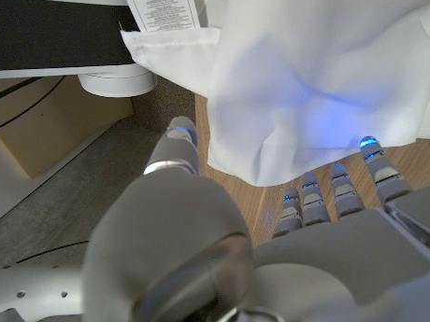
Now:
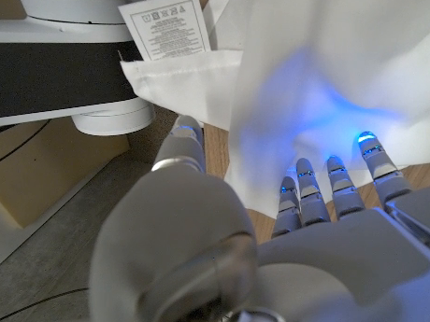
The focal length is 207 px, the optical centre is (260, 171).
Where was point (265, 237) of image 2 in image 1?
[247, 203]
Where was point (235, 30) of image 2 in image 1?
[223, 10]
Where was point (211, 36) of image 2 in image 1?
[202, 14]
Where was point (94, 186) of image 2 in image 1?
[99, 146]
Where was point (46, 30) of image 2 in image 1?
out of view
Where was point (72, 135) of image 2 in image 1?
[79, 95]
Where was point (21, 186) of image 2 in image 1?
[29, 138]
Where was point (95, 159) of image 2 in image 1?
[100, 120]
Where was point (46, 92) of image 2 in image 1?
[54, 50]
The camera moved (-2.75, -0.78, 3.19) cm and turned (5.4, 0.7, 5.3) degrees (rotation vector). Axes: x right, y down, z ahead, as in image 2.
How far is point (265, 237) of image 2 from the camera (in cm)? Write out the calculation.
Match in image 1: (247, 203)
Lens distortion: small, but non-square pixels can throw off triangulation
Depth ≈ 31.4 cm
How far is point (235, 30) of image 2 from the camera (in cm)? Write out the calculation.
Match in image 1: (223, 10)
Lens distortion: small, but non-square pixels can throw off triangulation
Depth ≈ 16.9 cm
